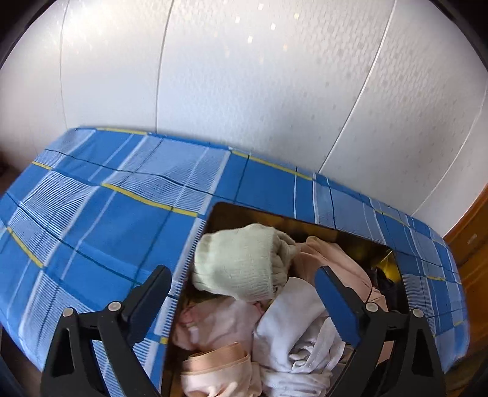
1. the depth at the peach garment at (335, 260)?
Around 7.5 inches.
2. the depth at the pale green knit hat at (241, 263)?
Around 5.5 inches.
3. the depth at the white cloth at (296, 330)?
Around 4.8 inches.
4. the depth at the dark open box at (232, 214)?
Around 9.1 inches.
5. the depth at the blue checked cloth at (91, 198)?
Around 8.7 inches.
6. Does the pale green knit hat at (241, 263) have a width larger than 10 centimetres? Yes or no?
no
